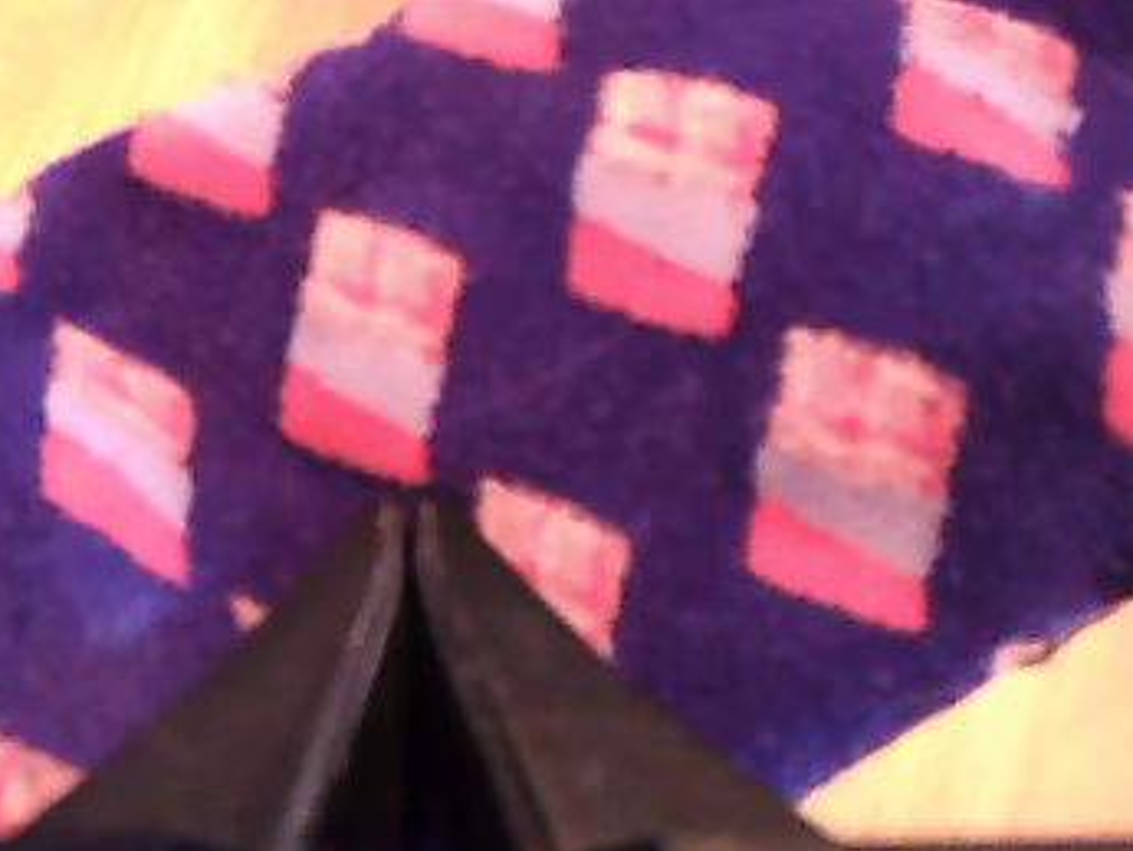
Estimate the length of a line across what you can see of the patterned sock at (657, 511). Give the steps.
Actual size ≈ 7.3 cm
Edge pixels: (351, 46), (830, 773)
Apparent size = √((830 - 351)² + (773 - 46)²) = 871 px
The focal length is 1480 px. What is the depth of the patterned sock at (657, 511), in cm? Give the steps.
Distance from the camera = focal length · actual size / apparent size = 1480 · 7.3 / 871 = 12.4 cm
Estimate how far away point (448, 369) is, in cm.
12.7
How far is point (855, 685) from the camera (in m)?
0.117
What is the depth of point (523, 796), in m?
0.083
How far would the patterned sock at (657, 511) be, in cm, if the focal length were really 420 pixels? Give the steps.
Distance from the camera = focal length · actual size / apparent size = 420 · 7.3 / 871 = 3.5 cm
